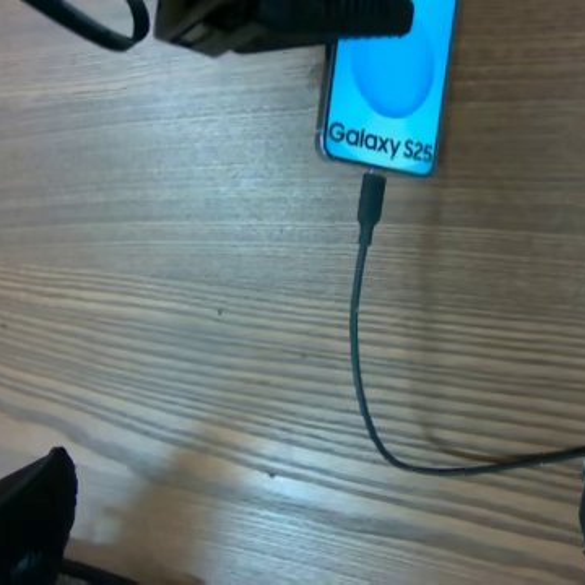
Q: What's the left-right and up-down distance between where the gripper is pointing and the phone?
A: right by 0.027 meters, up by 0.061 meters
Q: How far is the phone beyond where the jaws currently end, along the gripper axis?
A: 0.209 meters
